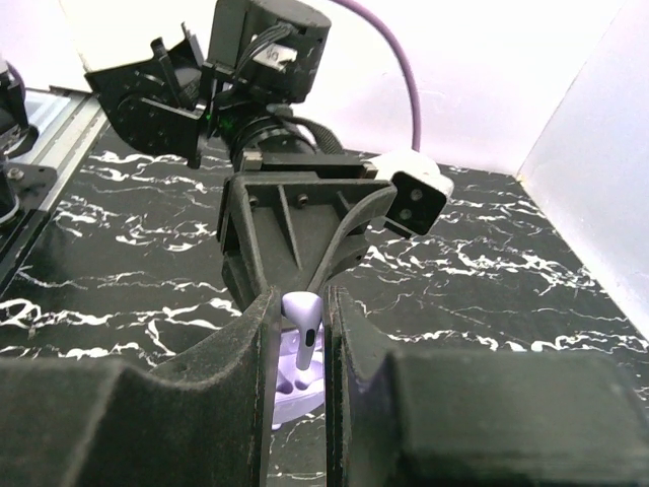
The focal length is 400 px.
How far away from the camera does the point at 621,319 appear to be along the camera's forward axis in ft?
1.685

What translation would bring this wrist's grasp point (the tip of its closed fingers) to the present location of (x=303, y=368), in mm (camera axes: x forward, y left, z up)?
(10, 1, -32)

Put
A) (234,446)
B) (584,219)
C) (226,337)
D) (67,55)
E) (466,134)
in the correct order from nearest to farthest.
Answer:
(234,446) < (226,337) < (67,55) < (584,219) < (466,134)

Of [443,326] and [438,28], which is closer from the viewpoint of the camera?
[443,326]

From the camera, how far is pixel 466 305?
1.528ft

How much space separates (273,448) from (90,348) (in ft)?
0.560

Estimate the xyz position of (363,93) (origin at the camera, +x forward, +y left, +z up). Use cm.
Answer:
(65.5, -6.3, 25.2)

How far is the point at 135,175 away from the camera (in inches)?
19.90

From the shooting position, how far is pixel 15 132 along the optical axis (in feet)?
1.101

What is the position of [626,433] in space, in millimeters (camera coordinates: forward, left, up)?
(30, -23, -14)

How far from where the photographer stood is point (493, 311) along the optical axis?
0.467 meters

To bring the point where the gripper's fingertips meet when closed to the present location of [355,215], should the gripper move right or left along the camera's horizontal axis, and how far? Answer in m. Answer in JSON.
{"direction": "right", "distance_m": 0.025}

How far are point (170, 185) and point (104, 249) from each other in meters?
0.133

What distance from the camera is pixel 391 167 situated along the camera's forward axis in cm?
27.0

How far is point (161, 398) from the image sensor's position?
44 millimetres

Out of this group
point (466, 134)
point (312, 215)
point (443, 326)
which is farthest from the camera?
point (466, 134)

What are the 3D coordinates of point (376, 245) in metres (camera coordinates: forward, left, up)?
(0.510, -0.065, 0.003)

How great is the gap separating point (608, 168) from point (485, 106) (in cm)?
21.9

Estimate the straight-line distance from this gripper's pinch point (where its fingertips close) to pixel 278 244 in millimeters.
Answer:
53

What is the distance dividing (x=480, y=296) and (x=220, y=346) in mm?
450

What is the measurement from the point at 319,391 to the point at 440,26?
2.016 ft

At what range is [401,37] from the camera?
603 mm

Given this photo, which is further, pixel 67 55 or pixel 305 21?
pixel 67 55

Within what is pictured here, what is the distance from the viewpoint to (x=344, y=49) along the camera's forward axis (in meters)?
0.607

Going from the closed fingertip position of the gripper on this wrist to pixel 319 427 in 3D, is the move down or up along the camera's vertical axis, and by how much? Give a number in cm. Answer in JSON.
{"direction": "down", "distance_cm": 12.8}

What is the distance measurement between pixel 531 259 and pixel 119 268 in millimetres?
530

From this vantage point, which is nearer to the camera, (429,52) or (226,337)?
(226,337)
